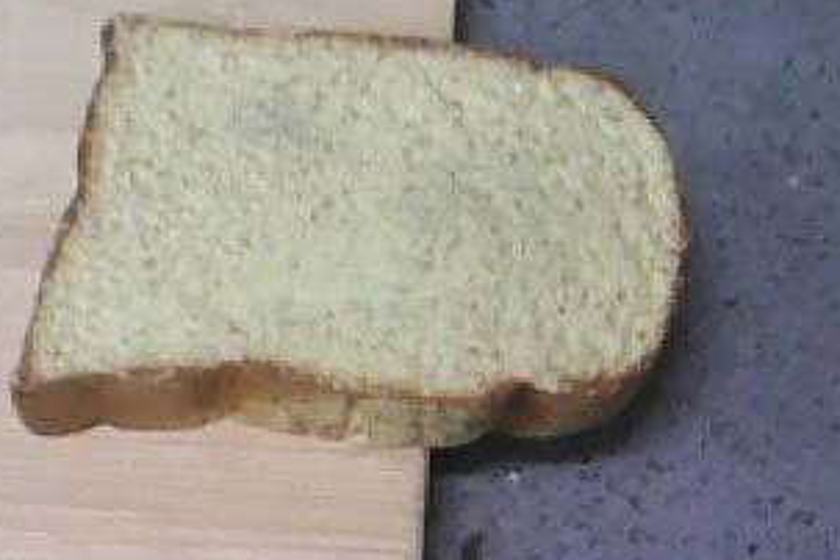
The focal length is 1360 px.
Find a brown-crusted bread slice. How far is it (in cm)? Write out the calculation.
Pixel: (334, 234)
Edge pixels: (62, 221), (678, 273)
Size in pixels = √((678 - 62)² + (273 - 221)²) = 618 px
Physical size ≈ 13.8 cm
Depth = focal length · physical size / size in pixels = 1360 · 13.8 / 618 = 30.4 cm
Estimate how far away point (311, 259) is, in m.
0.300
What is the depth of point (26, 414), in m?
0.284
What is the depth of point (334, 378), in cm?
28.0
